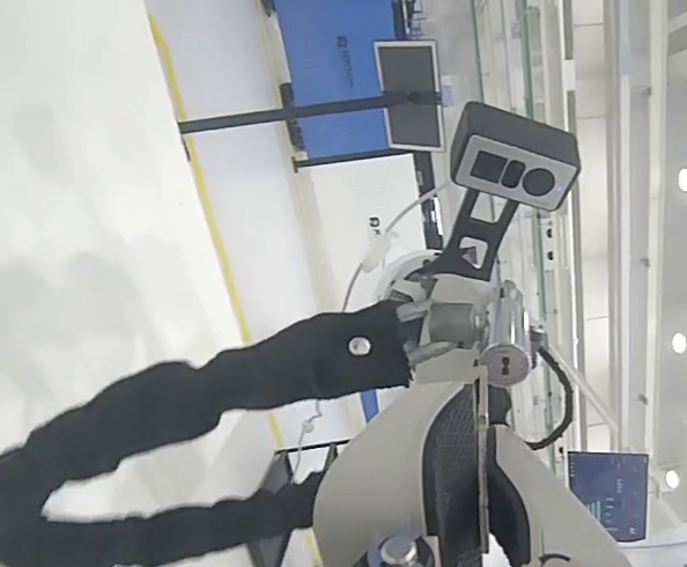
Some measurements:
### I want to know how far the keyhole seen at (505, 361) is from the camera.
Depth: 0.6 feet.

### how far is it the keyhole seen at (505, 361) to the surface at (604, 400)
Approximately 18.5 feet.

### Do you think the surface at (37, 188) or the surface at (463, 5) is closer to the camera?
The surface at (37, 188) sits closer.

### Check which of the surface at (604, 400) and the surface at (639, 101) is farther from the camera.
It's the surface at (604, 400).

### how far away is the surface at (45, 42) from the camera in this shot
It's 1.5 feet away.

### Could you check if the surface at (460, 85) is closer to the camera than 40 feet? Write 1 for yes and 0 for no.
1

